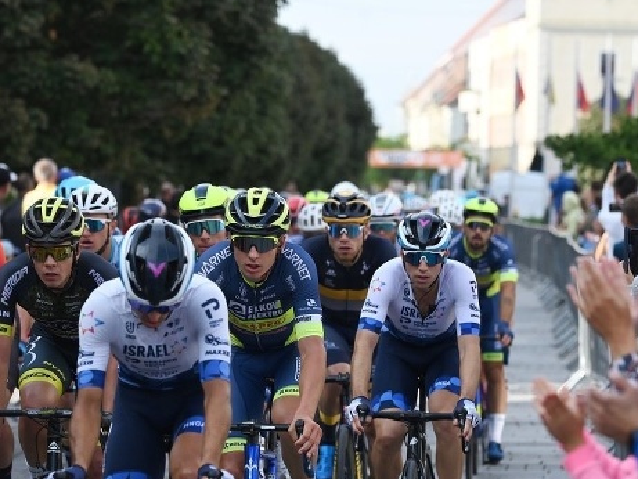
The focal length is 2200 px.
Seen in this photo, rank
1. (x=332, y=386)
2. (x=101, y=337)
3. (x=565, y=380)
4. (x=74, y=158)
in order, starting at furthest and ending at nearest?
(x=74, y=158)
(x=565, y=380)
(x=332, y=386)
(x=101, y=337)

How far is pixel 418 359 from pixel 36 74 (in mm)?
23916

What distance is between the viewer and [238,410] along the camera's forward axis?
10619mm

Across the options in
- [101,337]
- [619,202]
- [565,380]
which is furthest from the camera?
[565,380]

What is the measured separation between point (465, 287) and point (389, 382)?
0.80 metres

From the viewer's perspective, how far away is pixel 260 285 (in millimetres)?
10514

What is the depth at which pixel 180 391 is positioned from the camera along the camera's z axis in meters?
8.72

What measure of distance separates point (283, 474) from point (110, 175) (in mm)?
29432

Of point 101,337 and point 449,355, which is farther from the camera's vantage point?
point 449,355

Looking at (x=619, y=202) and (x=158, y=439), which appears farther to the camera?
(x=619, y=202)

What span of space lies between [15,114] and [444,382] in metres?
22.7

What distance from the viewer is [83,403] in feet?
26.4

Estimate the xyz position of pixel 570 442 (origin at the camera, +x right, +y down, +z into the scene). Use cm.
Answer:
(57, 46, 501)

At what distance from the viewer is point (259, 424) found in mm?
9097

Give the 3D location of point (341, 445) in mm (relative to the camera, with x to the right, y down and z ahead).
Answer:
(117, 1083, 11603)

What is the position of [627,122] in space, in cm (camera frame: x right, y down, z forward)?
(374, -142, 2669)

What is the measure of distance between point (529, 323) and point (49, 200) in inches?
1017

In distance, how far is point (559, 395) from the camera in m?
5.03

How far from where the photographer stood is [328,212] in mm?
13369

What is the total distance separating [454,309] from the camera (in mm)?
11374

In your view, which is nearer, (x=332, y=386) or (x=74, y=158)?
(x=332, y=386)

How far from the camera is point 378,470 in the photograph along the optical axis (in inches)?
439

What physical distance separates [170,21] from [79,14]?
1574 millimetres
